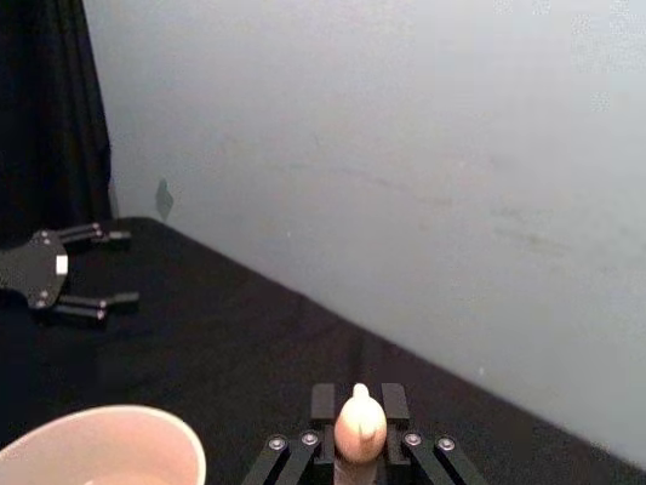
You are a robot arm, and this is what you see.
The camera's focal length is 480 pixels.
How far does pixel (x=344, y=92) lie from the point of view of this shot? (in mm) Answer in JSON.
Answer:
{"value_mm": 505}
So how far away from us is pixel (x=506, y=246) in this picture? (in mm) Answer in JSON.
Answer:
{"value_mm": 419}
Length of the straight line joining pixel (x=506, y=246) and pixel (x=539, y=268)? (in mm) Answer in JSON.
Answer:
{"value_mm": 34}
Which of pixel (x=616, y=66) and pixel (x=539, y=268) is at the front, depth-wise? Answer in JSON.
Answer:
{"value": "pixel (x=616, y=66)"}
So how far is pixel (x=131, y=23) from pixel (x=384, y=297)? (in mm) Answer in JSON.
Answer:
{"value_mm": 617}
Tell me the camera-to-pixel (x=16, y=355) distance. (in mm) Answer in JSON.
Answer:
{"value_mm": 496}
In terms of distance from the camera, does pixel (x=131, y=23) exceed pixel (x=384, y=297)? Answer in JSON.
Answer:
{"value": true}
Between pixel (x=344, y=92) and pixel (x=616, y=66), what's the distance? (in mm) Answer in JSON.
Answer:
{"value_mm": 257}
